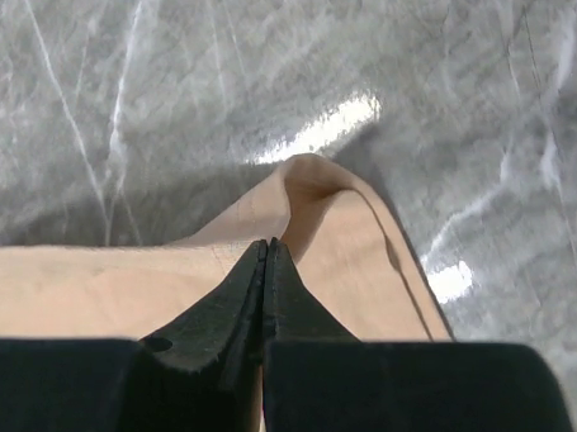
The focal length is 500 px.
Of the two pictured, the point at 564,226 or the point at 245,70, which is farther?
the point at 245,70

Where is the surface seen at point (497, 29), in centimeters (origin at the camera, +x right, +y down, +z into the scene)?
(7.8, -7.0, 18.3)

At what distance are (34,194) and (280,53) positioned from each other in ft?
0.651

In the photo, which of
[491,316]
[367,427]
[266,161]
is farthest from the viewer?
[266,161]

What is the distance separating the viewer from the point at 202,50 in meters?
0.238

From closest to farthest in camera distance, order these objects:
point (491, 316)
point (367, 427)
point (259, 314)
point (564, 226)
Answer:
point (367, 427) < point (259, 314) < point (564, 226) < point (491, 316)

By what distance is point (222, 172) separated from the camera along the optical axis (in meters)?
0.254

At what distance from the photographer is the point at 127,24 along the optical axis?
0.825ft

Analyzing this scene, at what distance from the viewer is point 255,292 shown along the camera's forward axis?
0.105 meters

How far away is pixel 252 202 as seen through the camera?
247 mm

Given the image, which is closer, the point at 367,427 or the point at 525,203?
the point at 367,427

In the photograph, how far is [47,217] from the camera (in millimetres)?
322

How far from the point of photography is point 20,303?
0.320 m

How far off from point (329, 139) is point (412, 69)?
0.157 feet

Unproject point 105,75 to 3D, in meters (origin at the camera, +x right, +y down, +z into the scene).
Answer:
(-0.100, -0.077, 0.267)

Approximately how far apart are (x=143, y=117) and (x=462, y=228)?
0.559ft

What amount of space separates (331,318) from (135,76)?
0.696 ft

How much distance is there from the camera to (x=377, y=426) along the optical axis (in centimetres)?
3.1

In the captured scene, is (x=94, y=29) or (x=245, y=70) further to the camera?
(x=94, y=29)

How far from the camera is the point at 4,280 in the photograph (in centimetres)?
32.0

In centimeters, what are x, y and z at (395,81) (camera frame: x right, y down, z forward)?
(4.4, -5.6, 20.4)

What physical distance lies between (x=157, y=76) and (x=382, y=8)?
12.0 centimetres

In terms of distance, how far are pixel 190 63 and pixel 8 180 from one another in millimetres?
171
